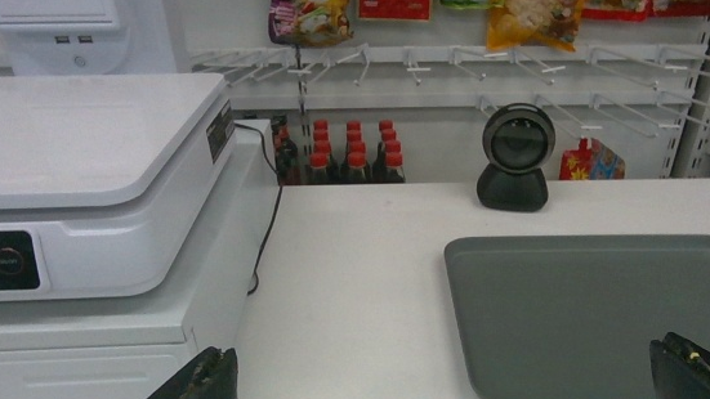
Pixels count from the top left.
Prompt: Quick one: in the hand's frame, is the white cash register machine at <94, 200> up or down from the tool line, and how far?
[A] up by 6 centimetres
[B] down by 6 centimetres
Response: B

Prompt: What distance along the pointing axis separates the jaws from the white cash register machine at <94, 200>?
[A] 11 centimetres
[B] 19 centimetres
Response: B

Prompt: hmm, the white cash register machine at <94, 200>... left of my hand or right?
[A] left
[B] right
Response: A

